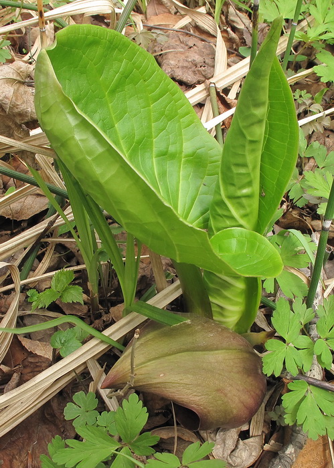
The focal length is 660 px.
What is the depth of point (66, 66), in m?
0.369
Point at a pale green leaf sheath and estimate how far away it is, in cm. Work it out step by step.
Position in the image: (253, 176)
Edges: (229, 325), (280, 21)
Span in the image = sqrt((280 - 229)^2 + (325 - 21)^2) = 308 px
True span: about 18.4 cm
Distance = focal length * true span / span in the image = 660 * 18.4 / 308 = 39.4 cm
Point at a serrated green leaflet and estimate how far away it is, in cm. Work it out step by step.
Position in the image: (82, 409)
Edges: (73, 424), (94, 393)
Span in the image = sqrt((94 - 73)^2 + (424 - 393)^2) = 37 px
True span: about 2.5 cm
Distance = focal length * true span / span in the image = 660 * 2.5 / 37 = 44.6 cm
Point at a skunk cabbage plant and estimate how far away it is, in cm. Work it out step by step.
Position in the image: (179, 202)
Edges: (115, 31), (245, 419)
Span in the image = sqrt((245 - 115)^2 + (419 - 31)^2) = 409 px
True span: about 24.7 cm
Distance = focal length * true span / span in the image = 660 * 24.7 / 409 = 39.9 cm
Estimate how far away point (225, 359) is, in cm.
41.6
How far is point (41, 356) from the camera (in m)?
0.486
